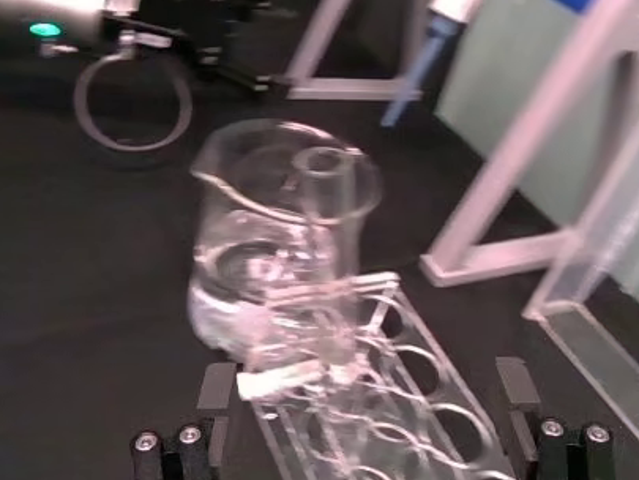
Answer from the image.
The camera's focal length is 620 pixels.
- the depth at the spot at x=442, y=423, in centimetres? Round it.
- Somewhere near 38 centimetres.
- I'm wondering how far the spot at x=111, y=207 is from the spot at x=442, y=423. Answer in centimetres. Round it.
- Somewhere around 27 centimetres.
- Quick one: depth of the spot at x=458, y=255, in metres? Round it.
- About 0.46 metres from the camera.
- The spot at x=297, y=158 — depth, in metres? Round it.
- I'd estimate 0.37 metres.
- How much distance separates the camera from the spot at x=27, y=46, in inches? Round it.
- It's roughly 23 inches from the lens.
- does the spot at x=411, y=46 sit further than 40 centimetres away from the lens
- Yes.
